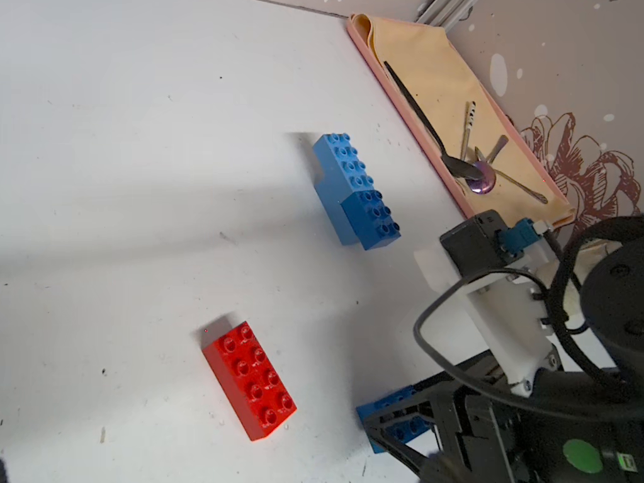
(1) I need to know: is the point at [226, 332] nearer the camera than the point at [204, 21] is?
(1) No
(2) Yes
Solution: 2
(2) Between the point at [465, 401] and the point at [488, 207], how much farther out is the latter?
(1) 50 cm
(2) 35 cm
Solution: 2
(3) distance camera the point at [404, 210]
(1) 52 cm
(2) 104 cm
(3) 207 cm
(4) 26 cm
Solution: 1
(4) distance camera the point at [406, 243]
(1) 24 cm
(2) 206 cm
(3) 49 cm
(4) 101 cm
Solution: 3
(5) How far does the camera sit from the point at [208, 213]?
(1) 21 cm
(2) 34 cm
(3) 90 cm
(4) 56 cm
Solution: 2
